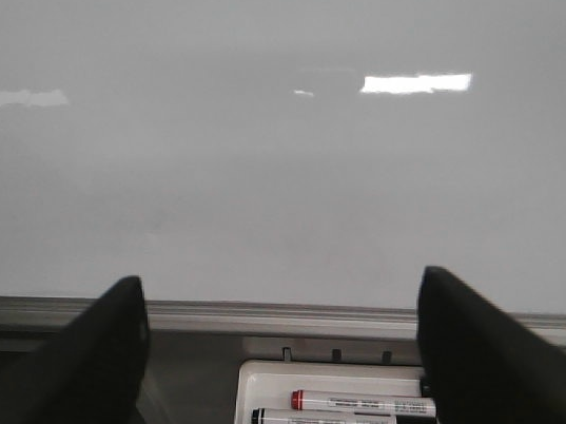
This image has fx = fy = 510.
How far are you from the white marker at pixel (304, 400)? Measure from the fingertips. 33.5 cm
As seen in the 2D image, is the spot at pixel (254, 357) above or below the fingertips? below
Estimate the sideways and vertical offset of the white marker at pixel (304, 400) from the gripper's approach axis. 1.9 cm right, then 24.8 cm down
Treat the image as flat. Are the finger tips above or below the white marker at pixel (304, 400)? above
